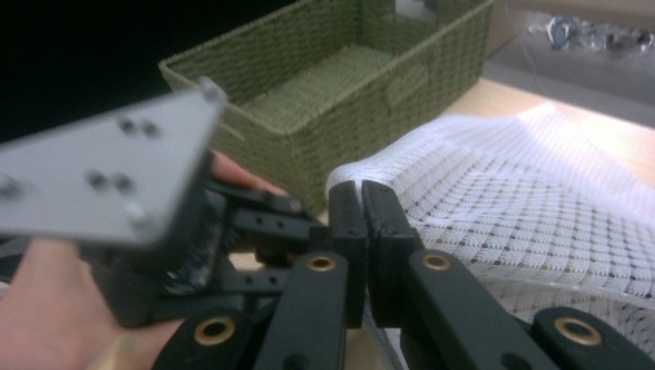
1. Depth to the spot at pixel (45, 68), please. Answer in inches.
18.5 inches
2. How far off is the spot at pixel (45, 68) from the spot at pixel (362, 68) (inches)?
18.5 inches
3. which one is more distant the spot at pixel (634, 80) or the spot at pixel (61, 269)
The spot at pixel (634, 80)
